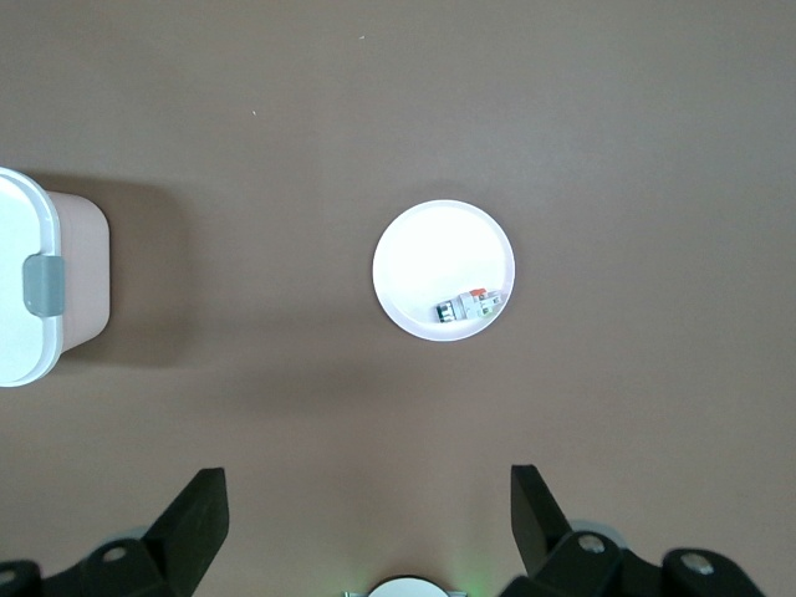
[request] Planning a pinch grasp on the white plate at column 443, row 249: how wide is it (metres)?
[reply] 0.184 metres, roughly.
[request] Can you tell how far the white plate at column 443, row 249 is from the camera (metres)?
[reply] The camera is 0.636 metres from the white plate at column 443, row 249.
